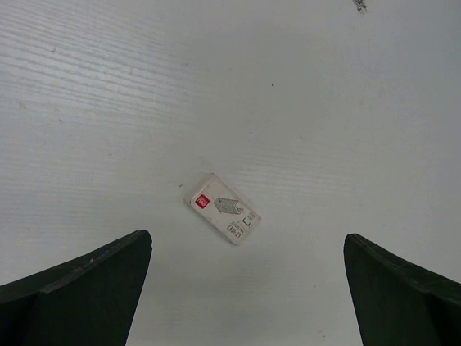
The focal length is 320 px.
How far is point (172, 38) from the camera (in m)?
0.230
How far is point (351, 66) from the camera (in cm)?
28.9
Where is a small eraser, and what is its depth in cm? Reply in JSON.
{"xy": [223, 208], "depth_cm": 24.4}
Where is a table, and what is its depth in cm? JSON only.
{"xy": [391, 98], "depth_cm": 30.9}
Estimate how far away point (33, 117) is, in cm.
20.5
